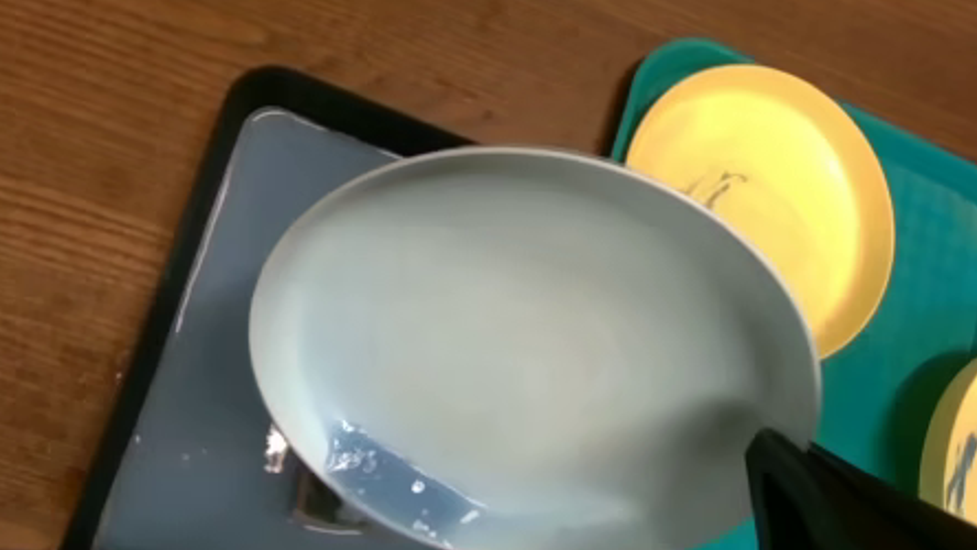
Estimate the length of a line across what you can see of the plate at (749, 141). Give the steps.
Actual size: about 18.0 cm
Opposite edges: (681, 83), (886, 286)
Apparent size = sqrt((886 - 681)^2 + (286 - 83)^2) = 289 px
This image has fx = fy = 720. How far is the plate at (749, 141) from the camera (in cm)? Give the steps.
Distance = focal length * actual size / apparent size = 720 * 18.0 / 289 = 44.8 cm
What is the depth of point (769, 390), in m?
0.227
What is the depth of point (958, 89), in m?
0.500
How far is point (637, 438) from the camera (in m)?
0.259
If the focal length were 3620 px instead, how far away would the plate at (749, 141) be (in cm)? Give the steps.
Distance = focal length * actual size / apparent size = 3620 * 18.0 / 289 = 225.5 cm
